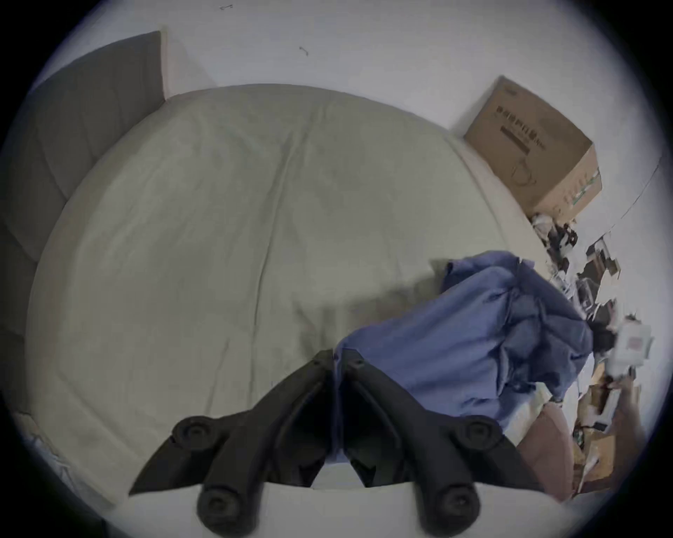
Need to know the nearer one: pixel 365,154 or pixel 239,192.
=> Pixel 239,192 is nearer the lens.
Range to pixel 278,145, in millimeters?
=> Its depth is about 293mm.
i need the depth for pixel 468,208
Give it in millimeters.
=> 359mm, roughly.
